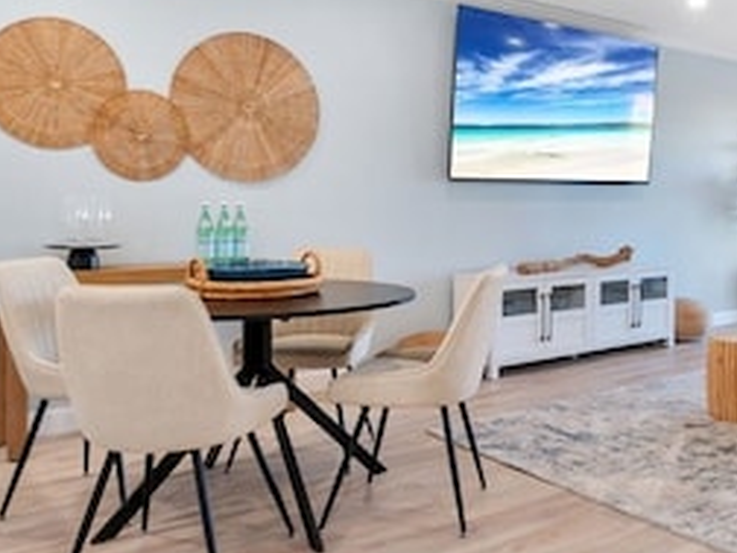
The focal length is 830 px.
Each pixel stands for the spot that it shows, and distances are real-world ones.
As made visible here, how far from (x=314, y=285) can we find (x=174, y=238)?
1687mm

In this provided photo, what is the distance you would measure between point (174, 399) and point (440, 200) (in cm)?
317

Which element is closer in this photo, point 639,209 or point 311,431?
point 311,431

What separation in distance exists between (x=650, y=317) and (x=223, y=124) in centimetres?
334

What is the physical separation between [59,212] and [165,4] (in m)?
1.15

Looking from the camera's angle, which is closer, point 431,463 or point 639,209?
point 431,463

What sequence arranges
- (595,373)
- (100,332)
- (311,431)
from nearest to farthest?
1. (100,332)
2. (311,431)
3. (595,373)

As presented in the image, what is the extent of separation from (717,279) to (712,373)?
125 inches

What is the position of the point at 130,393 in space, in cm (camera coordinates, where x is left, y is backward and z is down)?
(61, -253, 31)

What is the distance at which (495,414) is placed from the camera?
4399 mm

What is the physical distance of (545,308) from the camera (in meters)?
5.46

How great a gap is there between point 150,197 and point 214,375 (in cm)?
225

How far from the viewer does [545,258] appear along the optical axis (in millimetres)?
5934

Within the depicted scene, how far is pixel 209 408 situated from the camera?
100 inches

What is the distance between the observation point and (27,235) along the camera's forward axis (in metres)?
4.33

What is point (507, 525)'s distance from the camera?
2915mm

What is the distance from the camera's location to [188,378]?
2.51 metres

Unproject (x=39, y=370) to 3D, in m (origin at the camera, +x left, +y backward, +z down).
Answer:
(1.04, -3.15, 0.29)

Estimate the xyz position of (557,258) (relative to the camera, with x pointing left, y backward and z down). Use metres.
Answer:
(-1.39, -5.94, -0.13)

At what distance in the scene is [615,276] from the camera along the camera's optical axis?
5797 millimetres

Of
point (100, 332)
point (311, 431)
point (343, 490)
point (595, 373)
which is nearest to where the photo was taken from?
point (100, 332)

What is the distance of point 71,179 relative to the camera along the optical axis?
439 centimetres

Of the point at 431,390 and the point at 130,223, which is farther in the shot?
the point at 130,223
